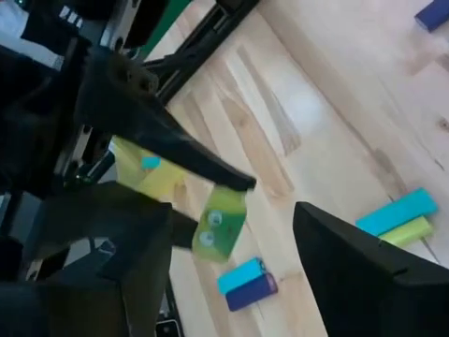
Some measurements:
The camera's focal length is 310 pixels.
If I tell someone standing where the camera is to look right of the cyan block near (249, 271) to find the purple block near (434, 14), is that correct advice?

Yes.

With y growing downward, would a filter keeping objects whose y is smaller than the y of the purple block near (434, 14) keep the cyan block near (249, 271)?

No.

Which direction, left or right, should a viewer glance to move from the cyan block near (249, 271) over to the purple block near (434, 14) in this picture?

Right.

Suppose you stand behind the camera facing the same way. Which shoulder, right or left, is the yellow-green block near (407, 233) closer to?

Right.

